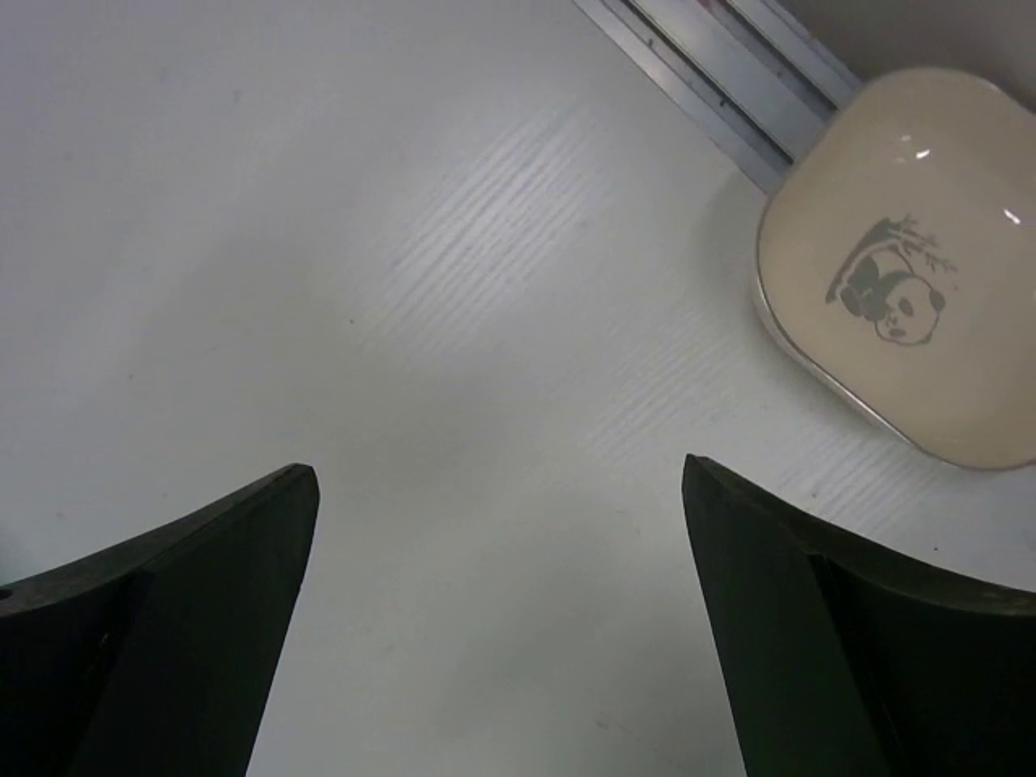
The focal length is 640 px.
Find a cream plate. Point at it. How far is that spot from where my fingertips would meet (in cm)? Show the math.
Where the fingertips would meet: at (498, 476), depth ~ 14.9 cm
Cream plate: at (897, 263), depth ~ 27.3 cm
Ahead = object depth - fingertip depth = 27.3 - 14.9 = 12.4 cm
Right of the fingertips ~ 16.8 cm
Down from the fingertips ~ -7.5 cm
Total distance = sqrt(ahead**2 + right**2 + down**2) = sqrt(12.4**2 + 16.8**2 + (-7.5)**2) = 22.2 cm
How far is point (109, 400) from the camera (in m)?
0.33
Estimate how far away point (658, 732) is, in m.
0.29
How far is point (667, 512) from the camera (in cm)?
29.0
